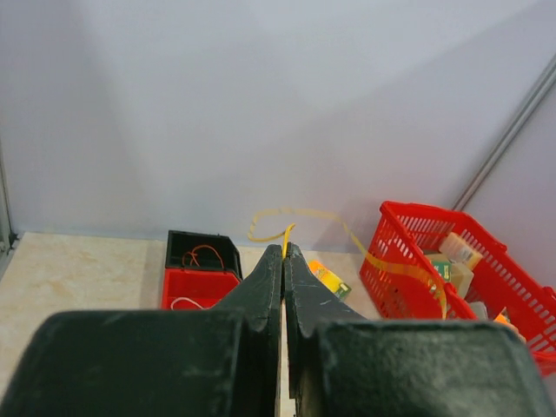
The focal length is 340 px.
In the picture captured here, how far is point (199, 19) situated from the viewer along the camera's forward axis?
0.61m

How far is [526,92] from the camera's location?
35.52 inches

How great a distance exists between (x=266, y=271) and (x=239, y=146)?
69.6 cm

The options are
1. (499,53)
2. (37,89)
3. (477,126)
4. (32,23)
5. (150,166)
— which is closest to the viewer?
(32,23)

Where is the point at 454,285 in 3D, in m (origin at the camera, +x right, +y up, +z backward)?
(0.441, -0.195, -0.864)

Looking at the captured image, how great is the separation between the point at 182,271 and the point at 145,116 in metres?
0.32

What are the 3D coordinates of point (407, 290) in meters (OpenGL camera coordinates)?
(0.287, -0.188, -0.778)

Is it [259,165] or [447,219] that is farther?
[447,219]

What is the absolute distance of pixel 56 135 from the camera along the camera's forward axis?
661 mm

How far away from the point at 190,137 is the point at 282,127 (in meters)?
0.21

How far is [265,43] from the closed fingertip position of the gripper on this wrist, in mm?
618

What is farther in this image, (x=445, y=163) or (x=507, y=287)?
(x=445, y=163)

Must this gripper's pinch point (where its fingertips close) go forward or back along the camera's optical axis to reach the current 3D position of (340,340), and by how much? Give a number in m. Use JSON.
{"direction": "back", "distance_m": 0.117}

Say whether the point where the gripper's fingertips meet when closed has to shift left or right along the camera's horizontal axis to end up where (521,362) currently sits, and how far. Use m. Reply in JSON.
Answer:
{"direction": "right", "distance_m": 0.021}

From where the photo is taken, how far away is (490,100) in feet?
2.91

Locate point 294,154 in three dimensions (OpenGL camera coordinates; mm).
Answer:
(30, 134, -830)

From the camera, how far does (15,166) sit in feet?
2.21

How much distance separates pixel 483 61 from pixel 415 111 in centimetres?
19.3

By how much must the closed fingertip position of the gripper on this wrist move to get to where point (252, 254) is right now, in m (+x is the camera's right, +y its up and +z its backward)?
(-0.083, -0.105, -0.775)

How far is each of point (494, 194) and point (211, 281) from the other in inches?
32.53

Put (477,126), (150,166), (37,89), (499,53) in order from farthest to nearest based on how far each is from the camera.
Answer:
(477,126), (499,53), (150,166), (37,89)

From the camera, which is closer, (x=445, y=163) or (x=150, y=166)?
(x=150, y=166)

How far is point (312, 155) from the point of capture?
2.772 ft

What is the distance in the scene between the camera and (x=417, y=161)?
0.94 metres

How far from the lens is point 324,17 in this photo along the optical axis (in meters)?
0.66

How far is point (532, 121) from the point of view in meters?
0.90

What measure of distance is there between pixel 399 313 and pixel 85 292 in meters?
0.69
